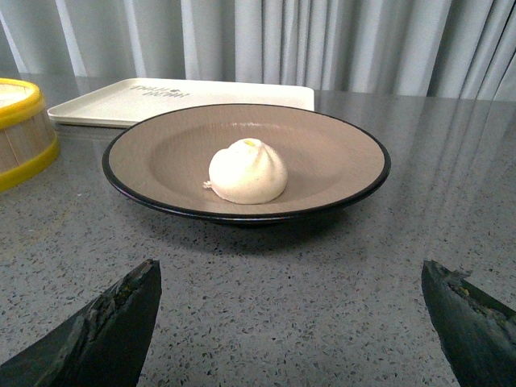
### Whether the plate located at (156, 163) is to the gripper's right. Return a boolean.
false

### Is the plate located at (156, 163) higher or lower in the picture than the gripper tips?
higher

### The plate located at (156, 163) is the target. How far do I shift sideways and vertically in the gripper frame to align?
9.0 centimetres to the left / 3.5 centimetres down

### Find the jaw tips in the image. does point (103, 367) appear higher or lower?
lower

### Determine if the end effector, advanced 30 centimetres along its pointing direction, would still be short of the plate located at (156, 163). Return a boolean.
false

